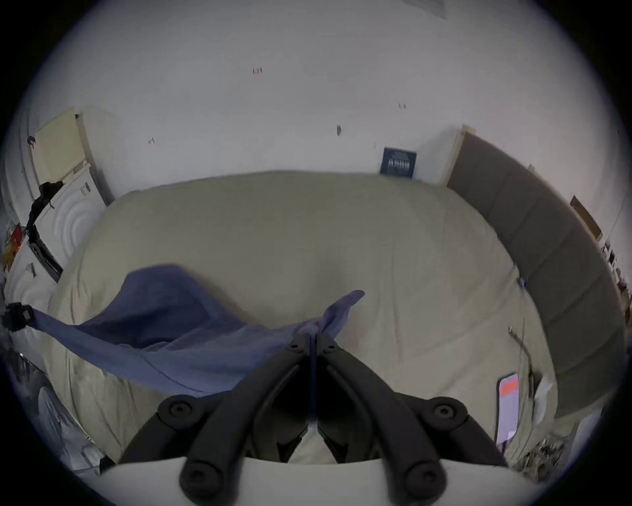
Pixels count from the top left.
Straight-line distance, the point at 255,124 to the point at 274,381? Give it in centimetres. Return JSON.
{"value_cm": 89}
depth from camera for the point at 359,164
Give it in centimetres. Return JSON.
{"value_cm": 81}
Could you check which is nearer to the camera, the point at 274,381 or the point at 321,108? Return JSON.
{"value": "point at 274,381"}
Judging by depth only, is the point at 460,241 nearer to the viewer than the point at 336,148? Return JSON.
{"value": true}
